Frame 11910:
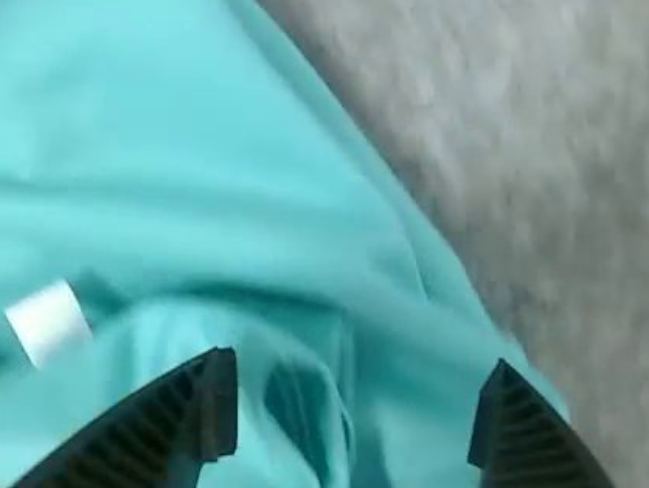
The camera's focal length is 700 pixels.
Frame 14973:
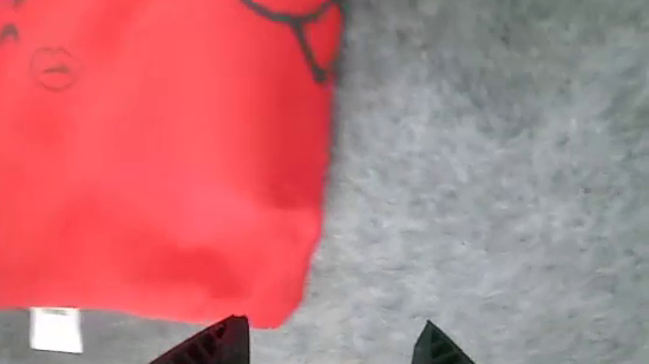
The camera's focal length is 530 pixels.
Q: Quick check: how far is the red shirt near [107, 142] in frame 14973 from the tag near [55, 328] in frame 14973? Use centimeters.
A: 7.9 centimetres
